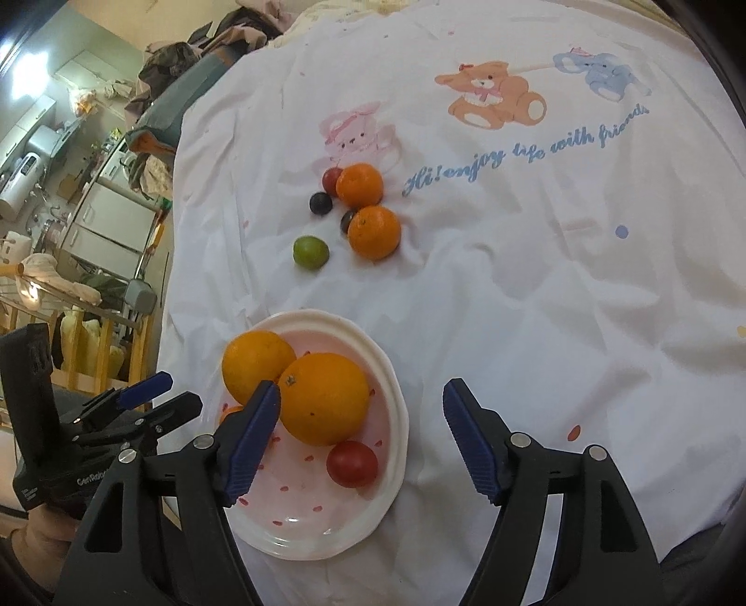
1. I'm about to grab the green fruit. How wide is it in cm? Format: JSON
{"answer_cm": 3.5}
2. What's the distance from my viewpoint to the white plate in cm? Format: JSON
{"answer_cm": 16.7}
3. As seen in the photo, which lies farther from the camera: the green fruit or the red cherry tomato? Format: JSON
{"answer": "green fruit"}
